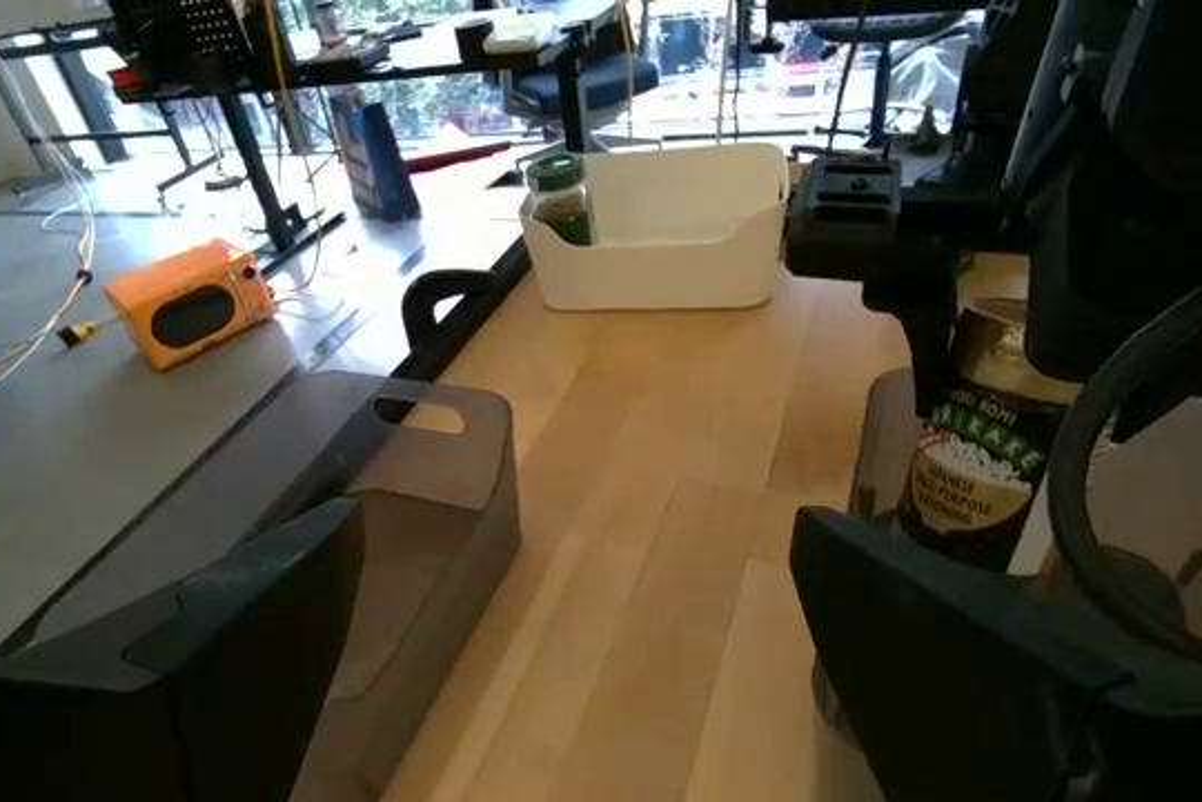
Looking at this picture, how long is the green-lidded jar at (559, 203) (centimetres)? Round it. 6 cm
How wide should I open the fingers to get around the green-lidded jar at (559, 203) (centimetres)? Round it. 4 cm
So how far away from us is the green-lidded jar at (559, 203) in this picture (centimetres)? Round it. 53 cm
